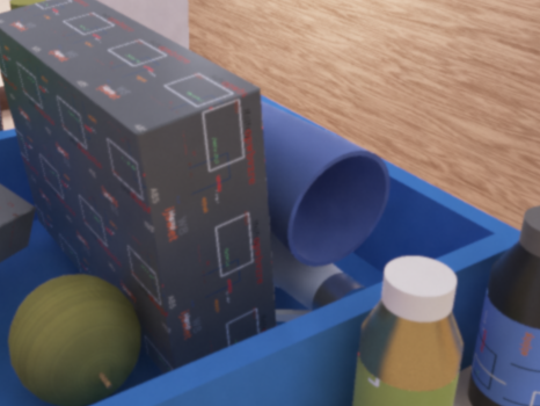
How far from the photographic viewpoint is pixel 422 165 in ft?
3.338

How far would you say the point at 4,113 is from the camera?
75.1 cm

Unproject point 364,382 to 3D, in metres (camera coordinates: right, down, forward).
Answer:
(0.042, 0.080, 0.347)

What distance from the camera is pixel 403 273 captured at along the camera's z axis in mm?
332

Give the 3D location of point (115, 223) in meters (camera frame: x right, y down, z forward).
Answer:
(-0.078, 0.010, 0.379)

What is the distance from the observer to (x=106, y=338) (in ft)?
1.215

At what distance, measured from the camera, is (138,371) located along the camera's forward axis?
0.425m

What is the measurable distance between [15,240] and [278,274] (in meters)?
0.156

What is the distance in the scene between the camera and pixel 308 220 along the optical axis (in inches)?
18.22

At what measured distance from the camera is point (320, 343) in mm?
353

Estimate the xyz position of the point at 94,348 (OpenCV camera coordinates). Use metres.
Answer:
(-0.086, 0.071, 0.367)

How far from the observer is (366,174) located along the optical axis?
1.456 ft

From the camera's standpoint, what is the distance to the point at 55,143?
420mm
